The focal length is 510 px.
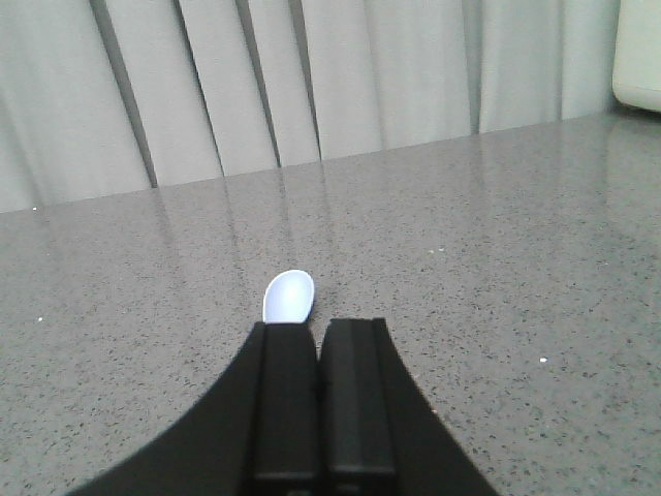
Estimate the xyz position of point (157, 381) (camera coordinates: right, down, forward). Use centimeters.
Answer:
(-10.0, 9.7, 32.3)

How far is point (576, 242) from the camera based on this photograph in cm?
41.1

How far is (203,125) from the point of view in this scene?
0.70m

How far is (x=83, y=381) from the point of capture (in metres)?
0.33

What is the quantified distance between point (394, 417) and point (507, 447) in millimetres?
192

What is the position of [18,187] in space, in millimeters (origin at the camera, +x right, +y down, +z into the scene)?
(-420, -55, 728)

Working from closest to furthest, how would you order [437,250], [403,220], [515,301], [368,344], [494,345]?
[368,344]
[494,345]
[515,301]
[437,250]
[403,220]

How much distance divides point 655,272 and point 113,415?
363 mm

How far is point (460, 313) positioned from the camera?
0.34 metres

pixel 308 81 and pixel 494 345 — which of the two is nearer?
pixel 494 345

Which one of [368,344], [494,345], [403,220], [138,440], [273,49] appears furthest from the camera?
[273,49]

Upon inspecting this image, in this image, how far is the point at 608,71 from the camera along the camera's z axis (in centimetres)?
72.8

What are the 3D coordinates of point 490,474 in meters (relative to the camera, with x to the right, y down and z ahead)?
(0.076, 0.109, 0.227)

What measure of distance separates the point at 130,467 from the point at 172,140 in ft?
2.24

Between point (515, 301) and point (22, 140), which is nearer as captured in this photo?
point (515, 301)

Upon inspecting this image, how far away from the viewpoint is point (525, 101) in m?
0.74

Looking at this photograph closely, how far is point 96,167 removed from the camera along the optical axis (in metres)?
0.72

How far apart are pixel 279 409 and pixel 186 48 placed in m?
0.66

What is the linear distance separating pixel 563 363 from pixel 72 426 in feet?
0.91

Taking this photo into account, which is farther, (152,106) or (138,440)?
(152,106)

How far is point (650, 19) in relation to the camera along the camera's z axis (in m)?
0.63

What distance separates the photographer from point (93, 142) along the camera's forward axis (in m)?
0.70

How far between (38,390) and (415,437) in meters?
0.33
